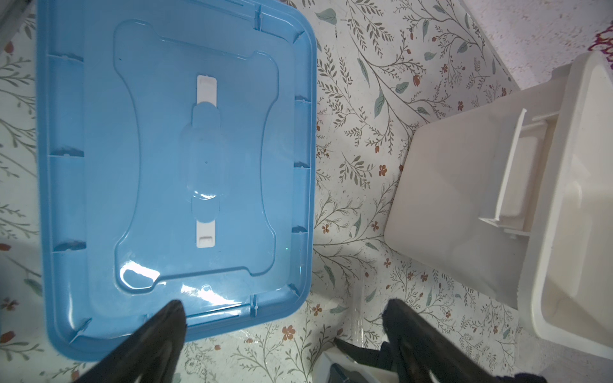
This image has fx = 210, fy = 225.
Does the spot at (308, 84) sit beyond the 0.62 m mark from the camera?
No.
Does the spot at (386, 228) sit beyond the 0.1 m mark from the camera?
Yes.
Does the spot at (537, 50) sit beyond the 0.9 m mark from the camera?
No.
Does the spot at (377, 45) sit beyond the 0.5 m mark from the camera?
No.
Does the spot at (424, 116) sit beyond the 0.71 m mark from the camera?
No.
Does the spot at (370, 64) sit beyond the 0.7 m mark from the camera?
No.
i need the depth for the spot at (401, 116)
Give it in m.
0.333 m.
